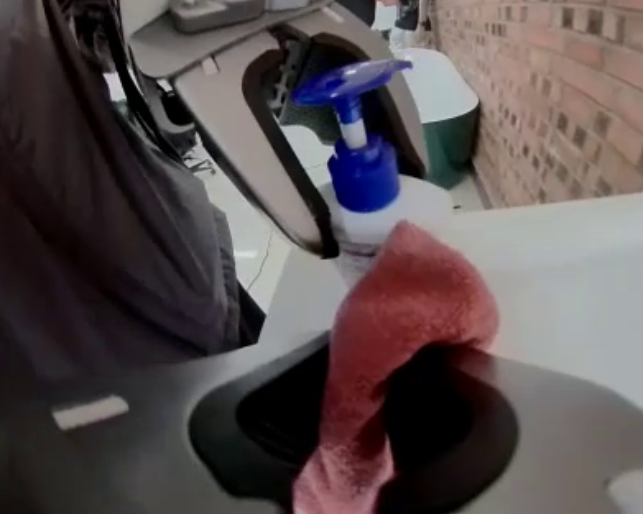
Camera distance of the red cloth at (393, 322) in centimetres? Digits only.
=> 8
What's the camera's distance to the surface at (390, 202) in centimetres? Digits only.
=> 9
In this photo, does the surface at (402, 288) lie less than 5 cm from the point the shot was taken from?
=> no
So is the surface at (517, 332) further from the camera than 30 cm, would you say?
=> no
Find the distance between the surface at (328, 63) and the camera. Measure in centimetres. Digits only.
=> 10
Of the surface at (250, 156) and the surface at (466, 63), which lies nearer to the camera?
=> surface at (250, 156)
